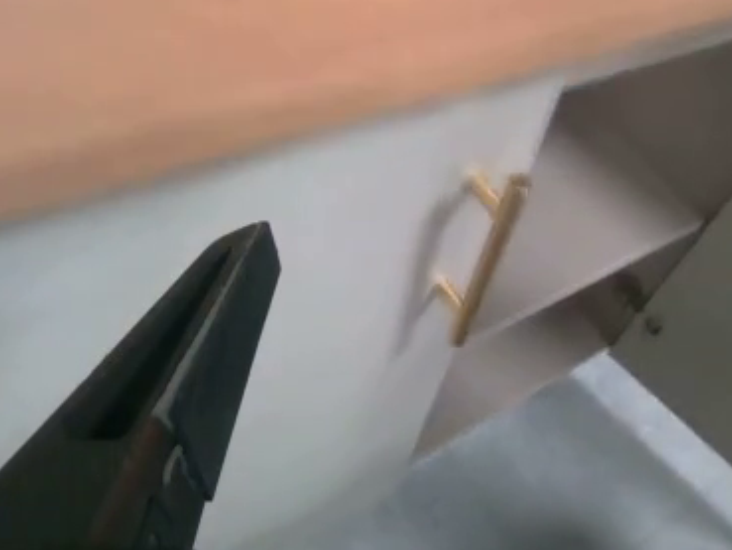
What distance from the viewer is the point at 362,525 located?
0.873 m

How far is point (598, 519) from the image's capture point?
3.056ft

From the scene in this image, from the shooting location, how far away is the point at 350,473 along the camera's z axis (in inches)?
27.25

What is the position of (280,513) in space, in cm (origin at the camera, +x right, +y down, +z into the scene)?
(-8.3, 24.1, 67.8)

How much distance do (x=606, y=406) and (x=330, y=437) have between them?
0.623 m

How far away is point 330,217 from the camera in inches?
12.67

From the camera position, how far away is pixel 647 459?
99.2cm

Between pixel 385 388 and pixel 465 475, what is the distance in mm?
453

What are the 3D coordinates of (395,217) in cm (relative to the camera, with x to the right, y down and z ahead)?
(1.7, -3.1, 35.0)

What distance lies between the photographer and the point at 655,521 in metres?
0.947

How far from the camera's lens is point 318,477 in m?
0.649

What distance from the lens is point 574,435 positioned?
98.7cm

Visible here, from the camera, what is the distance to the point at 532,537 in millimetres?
902

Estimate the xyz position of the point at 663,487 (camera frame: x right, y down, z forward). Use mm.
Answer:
(474, 341, 976)

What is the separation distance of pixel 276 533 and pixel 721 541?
70.4 cm

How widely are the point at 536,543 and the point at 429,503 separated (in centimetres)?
16.7
